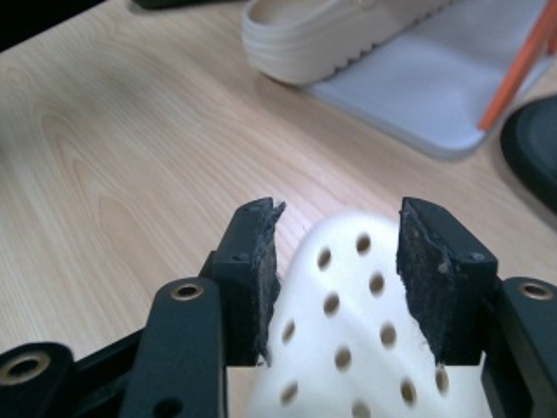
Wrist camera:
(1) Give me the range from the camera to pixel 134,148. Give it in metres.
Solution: Estimated at 0.338 metres.
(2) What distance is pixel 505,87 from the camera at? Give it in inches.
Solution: 9.5 inches.
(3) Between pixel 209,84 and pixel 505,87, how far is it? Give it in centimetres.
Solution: It comes to 25.6 centimetres.
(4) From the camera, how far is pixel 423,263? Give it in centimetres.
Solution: Close to 8.5 centimetres.
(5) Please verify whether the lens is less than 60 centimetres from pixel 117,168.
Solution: yes
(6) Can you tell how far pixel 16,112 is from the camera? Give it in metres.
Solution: It's 0.407 metres away.
